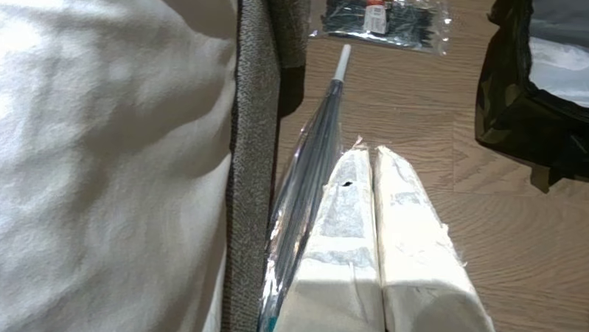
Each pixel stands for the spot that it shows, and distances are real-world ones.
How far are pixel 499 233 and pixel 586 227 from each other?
0.420 ft

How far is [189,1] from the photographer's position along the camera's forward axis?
10.93 inches

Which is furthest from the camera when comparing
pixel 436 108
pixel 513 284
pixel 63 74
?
pixel 436 108

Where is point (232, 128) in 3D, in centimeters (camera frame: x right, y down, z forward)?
(-4.9, -2.9, 39.1)

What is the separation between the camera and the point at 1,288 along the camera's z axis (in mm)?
145

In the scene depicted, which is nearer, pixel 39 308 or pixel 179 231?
pixel 39 308

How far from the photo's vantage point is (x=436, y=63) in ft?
2.526

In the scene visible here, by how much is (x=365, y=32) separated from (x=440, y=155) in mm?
239

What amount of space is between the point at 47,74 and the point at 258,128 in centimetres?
31.3

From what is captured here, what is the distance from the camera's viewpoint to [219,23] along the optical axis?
1.107 ft

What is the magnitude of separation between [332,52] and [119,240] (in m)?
0.637

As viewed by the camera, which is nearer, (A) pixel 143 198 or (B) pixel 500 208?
(A) pixel 143 198

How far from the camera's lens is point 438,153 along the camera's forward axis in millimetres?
720

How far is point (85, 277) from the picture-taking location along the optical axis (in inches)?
6.91

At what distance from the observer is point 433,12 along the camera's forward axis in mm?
799

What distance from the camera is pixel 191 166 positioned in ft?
0.948

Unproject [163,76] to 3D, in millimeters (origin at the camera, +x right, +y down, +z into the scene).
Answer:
(-63, -43, 240)
